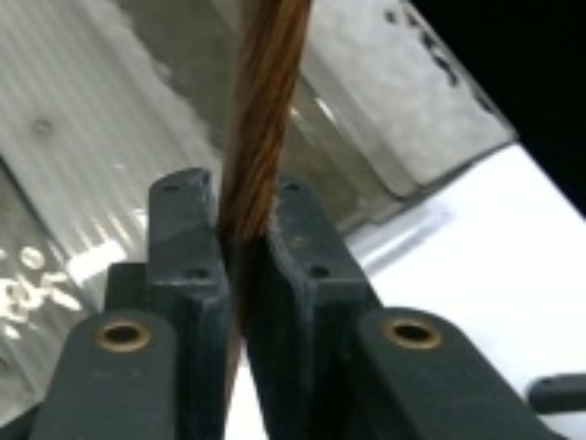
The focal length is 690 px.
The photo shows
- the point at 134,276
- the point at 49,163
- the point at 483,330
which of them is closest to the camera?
the point at 134,276

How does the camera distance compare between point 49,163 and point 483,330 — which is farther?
point 483,330

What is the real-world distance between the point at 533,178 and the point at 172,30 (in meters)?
0.357

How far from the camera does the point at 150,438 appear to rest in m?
0.056

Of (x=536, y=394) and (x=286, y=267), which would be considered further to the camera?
(x=536, y=394)

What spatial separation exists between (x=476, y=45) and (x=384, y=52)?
81.6cm

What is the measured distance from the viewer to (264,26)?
7.0 cm

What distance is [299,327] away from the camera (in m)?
0.078

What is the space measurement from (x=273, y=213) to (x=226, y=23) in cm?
27.9

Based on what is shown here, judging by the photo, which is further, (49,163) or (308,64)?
(308,64)

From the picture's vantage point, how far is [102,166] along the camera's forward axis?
0.344 metres

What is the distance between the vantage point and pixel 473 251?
1.653 ft

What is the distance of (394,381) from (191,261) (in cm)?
2.9

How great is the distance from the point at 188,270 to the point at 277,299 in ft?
0.038

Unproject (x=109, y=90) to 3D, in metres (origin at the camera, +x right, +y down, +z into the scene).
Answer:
(-0.103, -0.073, 0.375)

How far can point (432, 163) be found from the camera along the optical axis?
1.607ft

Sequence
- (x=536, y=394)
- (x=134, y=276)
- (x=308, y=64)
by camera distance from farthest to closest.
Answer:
(x=308, y=64), (x=536, y=394), (x=134, y=276)

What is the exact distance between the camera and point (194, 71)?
0.379 metres

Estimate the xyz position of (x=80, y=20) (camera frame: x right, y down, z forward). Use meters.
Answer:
(-0.126, -0.119, 0.390)

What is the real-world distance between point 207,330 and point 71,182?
0.272 m

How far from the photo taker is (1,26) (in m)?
0.350

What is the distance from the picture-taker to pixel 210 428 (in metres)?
0.080

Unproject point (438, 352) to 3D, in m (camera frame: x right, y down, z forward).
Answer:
(0.014, 0.013, 0.071)
